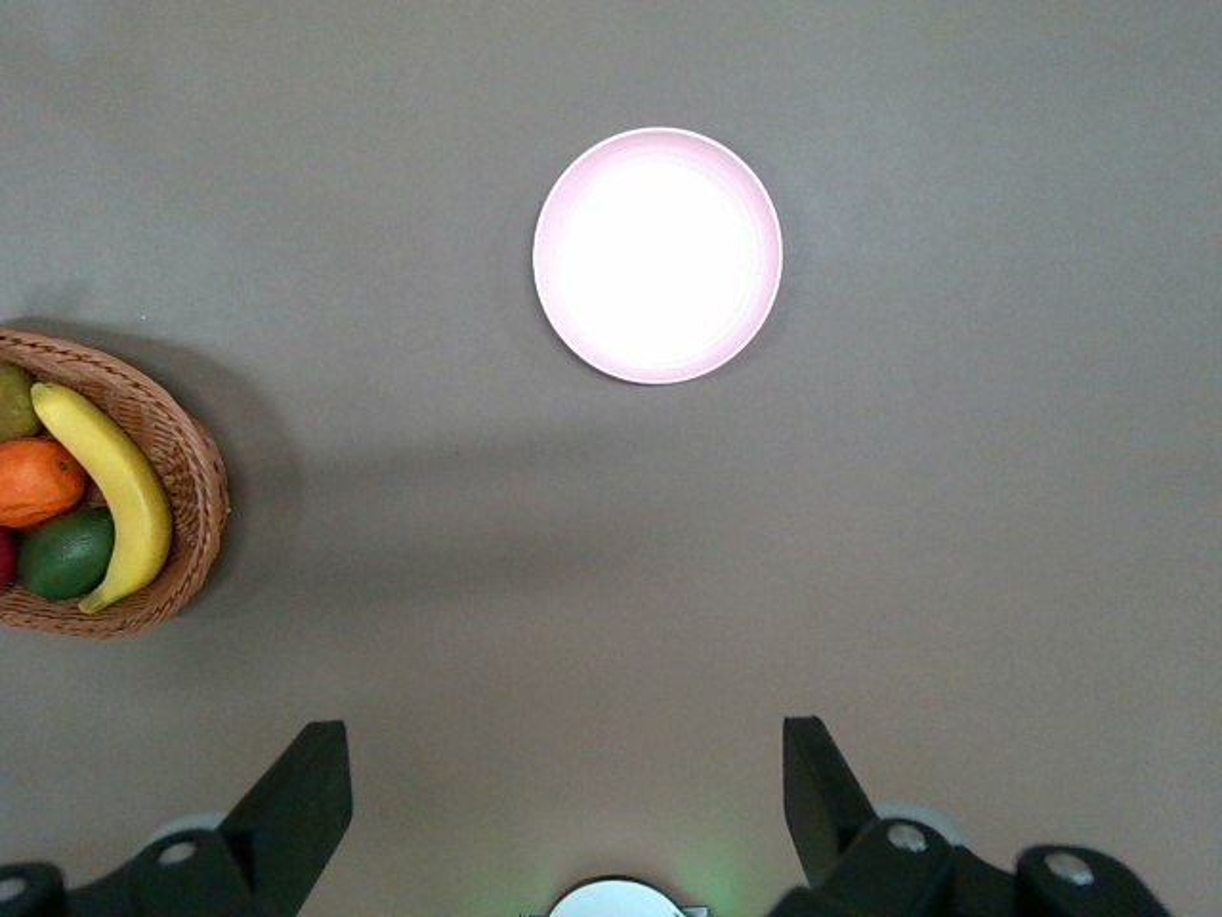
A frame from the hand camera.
Give me the width of the pink plate, please.
196mm.

How far is the pink plate from where the picture was taken?
593mm.

Estimate depth: the banana.
599mm.

